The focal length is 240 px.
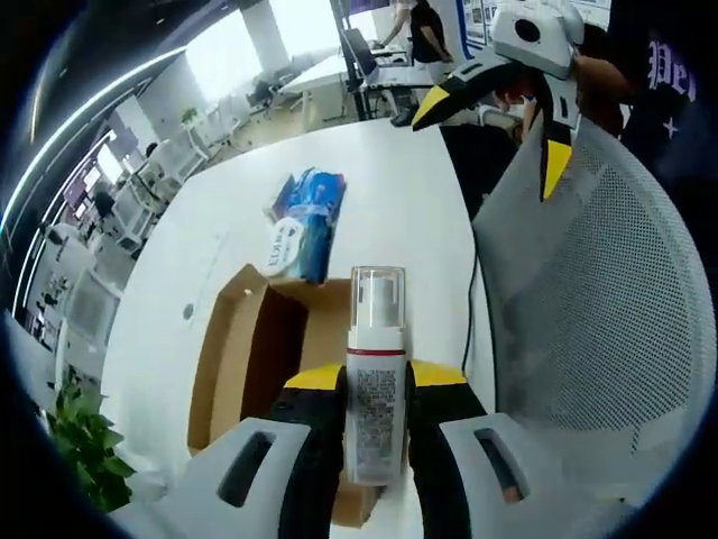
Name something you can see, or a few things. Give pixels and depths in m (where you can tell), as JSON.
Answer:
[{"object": "open cardboard shoe box", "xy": [241, 359], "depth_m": 0.258}, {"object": "grey mesh chair", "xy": [606, 303]}, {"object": "white table", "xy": [381, 180], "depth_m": 0.513}, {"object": "soft blue-and-white wipes pack", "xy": [303, 225], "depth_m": 0.379}, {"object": "white pump bottle", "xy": [375, 382], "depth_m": 0.097}]

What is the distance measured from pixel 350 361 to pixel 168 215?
3.595ft

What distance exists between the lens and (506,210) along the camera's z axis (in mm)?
315

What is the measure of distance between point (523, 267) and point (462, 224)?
149mm

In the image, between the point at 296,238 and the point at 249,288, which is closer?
the point at 249,288

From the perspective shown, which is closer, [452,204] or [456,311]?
[456,311]

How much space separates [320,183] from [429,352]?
0.36m

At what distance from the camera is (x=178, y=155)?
75.51 inches

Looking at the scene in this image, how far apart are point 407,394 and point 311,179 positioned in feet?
1.50

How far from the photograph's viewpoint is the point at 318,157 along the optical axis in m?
0.64

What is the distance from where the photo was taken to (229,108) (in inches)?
100.38

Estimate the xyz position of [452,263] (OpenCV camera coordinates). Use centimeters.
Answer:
(13.2, 0.4, 36.3)

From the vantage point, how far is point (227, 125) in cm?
261.6

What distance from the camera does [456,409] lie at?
6.4 centimetres

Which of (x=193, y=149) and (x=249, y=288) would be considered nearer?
(x=249, y=288)

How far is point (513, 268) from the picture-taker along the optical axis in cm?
30.4

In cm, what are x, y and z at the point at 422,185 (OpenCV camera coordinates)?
(11.1, -15.8, 47.8)

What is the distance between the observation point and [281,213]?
0.47 meters
